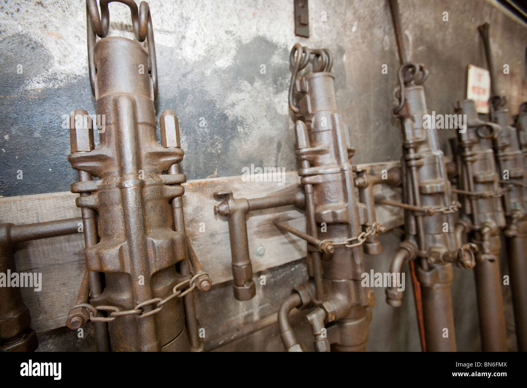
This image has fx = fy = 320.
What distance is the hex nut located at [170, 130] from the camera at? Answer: 17.1 inches.
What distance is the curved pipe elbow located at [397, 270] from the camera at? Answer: 27.4 inches.
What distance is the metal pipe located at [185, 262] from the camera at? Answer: 17.4 inches.
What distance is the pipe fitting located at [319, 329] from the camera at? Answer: 21.1 inches.
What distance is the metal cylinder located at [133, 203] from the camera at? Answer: 15.0 inches.
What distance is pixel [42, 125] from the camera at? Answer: 18.2 inches.
